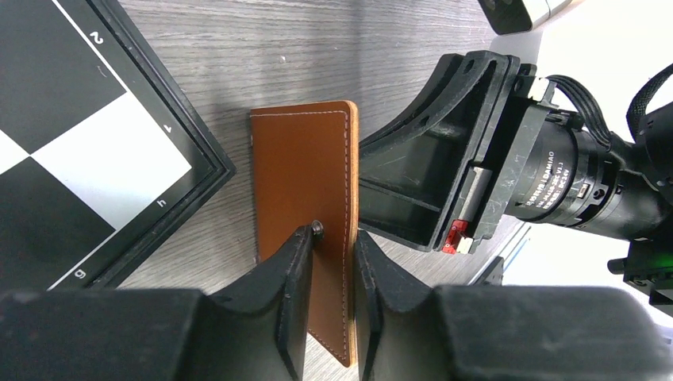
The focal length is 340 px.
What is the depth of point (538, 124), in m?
0.150
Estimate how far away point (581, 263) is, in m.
0.683
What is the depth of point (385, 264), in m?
0.098
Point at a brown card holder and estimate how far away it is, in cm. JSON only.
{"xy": [305, 135], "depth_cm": 13.8}
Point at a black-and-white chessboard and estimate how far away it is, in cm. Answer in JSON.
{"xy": [104, 162], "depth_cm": 11.7}
